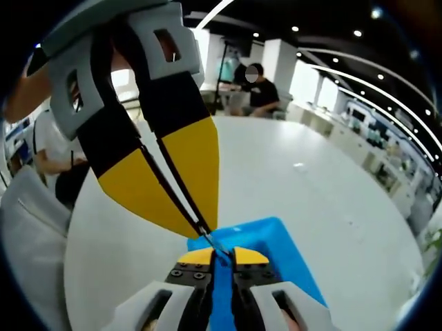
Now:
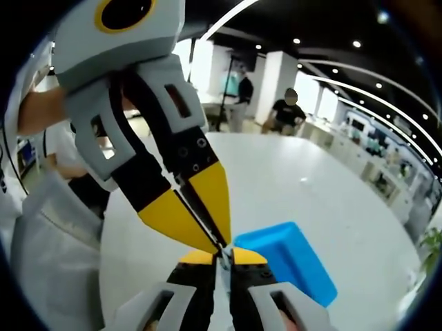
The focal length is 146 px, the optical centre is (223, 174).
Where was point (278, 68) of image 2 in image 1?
[276, 56]
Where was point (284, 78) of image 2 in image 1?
[282, 66]
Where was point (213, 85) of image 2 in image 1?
[208, 72]
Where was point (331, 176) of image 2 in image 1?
[331, 163]
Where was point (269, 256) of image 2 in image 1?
hidden
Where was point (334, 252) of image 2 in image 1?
[333, 254]
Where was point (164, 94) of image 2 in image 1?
moved
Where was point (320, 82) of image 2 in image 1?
[320, 71]
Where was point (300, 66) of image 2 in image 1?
[299, 55]
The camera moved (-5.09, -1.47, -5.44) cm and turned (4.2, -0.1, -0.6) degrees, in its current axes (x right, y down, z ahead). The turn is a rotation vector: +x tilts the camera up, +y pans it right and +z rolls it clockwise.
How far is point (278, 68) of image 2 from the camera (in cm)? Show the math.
In image 1: (276, 56)
Lens distortion: too large to triangulate
Depth by eye ≈ 248.0 cm
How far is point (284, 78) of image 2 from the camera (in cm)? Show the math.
In image 1: (282, 66)
Lens distortion: too large to triangulate
Depth by eye ≈ 263.0 cm
